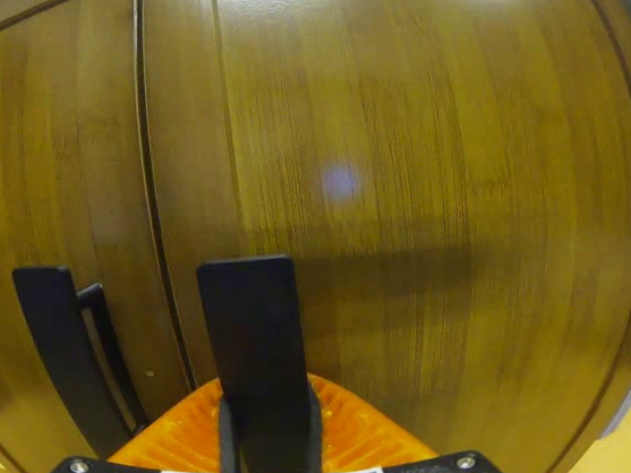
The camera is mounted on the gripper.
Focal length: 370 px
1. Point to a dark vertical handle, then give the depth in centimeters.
(252, 344), 11.3 cm
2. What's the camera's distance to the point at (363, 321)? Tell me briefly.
Estimated at 15.5 cm.
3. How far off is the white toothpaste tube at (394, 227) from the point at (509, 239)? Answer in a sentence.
I can't find the white toothpaste tube in this picture.
